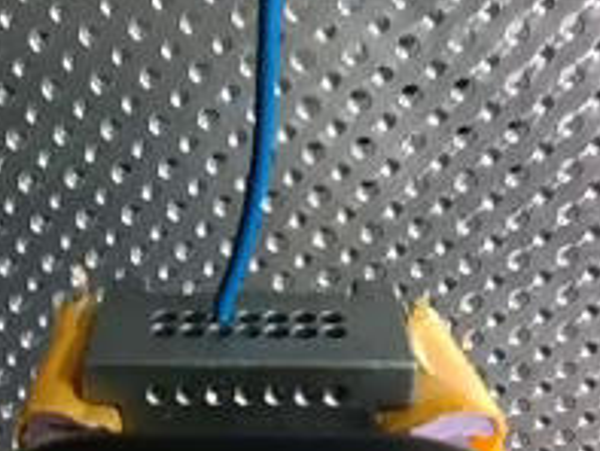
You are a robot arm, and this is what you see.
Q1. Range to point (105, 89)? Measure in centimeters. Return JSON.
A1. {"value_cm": 36.1}

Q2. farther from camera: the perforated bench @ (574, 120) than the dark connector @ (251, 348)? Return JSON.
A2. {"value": true}

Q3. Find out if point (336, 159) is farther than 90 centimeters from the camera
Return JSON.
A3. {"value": false}

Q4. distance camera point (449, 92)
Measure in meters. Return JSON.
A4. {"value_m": 0.361}

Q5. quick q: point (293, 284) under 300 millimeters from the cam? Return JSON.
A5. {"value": false}

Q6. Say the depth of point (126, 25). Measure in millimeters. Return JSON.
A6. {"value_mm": 346}

